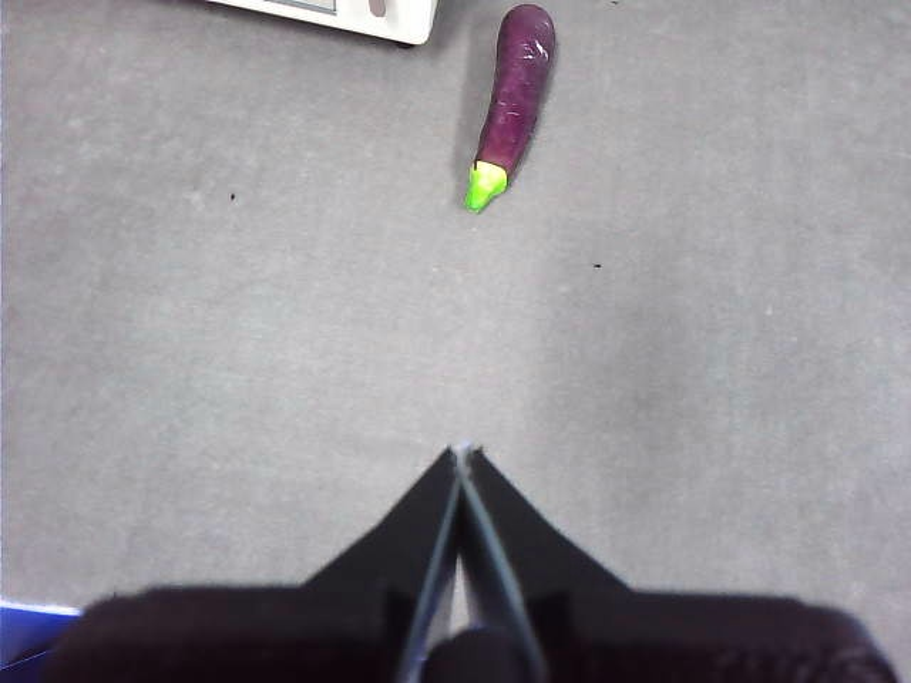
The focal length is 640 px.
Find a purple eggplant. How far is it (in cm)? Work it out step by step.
Location: (527, 43)
Endpoints: (490, 105), (537, 115)
Size in the image = √((537 − 490)² + (115 − 105)²) = 48 px
True size ≈ 3.5 cm
Depth = focal length × true size ÷ size in the image = 640 × 3.5 ÷ 48 = 46.7 cm
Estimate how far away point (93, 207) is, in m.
0.409
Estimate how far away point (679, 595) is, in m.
0.059
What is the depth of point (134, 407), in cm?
37.0
